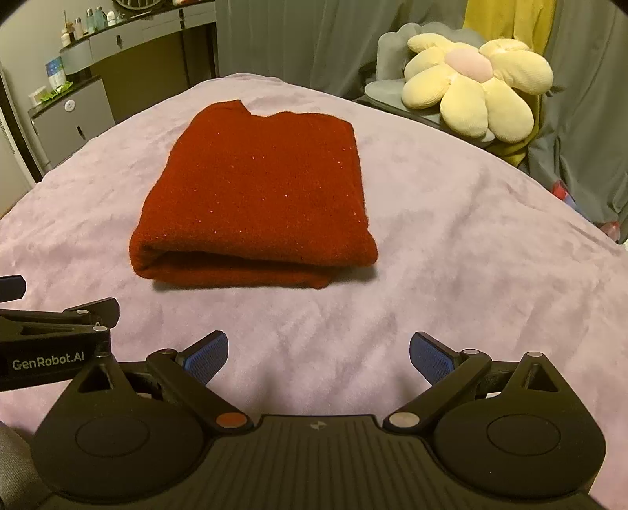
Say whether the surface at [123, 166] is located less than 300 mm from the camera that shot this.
No.
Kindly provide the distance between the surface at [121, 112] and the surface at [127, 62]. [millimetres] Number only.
340
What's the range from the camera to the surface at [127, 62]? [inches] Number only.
44.3
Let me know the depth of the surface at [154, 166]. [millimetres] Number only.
388
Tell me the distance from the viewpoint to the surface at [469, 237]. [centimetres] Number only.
31.7
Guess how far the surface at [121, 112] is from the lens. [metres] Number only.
1.343
